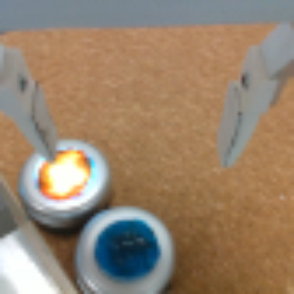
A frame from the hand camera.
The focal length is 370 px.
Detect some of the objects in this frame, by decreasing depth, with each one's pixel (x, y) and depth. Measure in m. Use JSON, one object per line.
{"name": "silver jar with orange light", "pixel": [68, 190], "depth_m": 0.270}
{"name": "white jar with blue lid", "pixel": [124, 250], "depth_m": 0.244}

